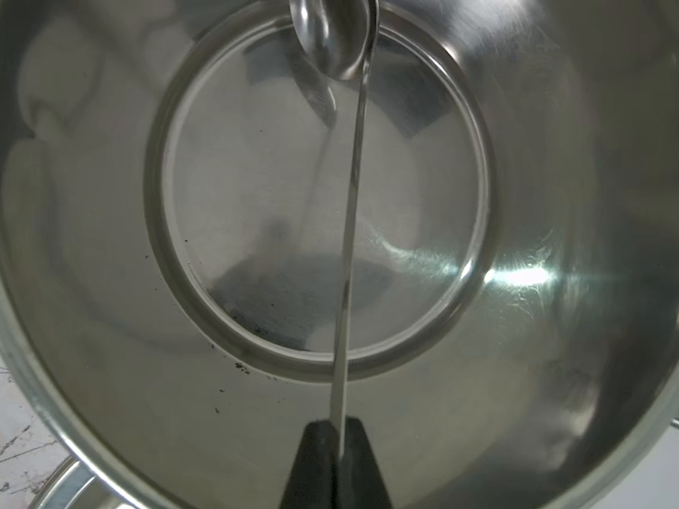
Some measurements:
In this photo, of the spot at pixel column 346, row 506 and the spot at pixel column 46, row 438, the one closer to the camera is the spot at pixel column 346, row 506.
The estimated depth of the spot at pixel column 300, row 500 from the camera is 7.4 cm.
In camera coordinates, the spot at pixel column 120, row 469 has a depth of 12.1 cm.
The spot at pixel column 611, row 416 has a depth from the camera of 15.8 cm.
From the viewpoint of this photo, the spot at pixel column 211, row 231 is 28.1 cm away.
